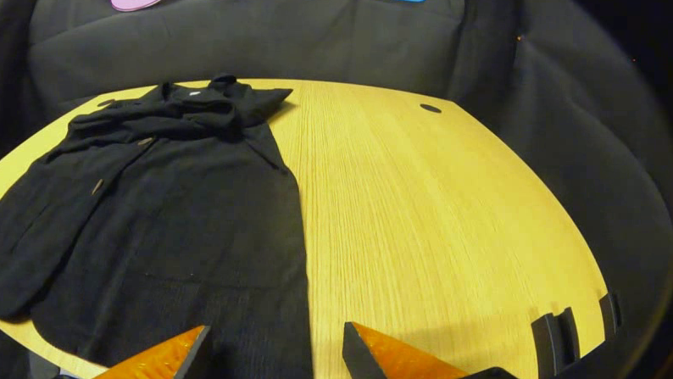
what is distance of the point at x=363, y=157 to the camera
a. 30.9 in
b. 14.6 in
b
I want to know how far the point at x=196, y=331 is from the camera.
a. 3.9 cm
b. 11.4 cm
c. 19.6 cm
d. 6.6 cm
b
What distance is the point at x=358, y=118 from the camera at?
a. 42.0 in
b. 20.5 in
b
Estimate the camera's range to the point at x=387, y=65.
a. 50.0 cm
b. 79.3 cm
b
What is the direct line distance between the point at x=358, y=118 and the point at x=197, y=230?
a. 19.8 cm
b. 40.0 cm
b
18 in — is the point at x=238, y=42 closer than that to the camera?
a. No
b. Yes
a
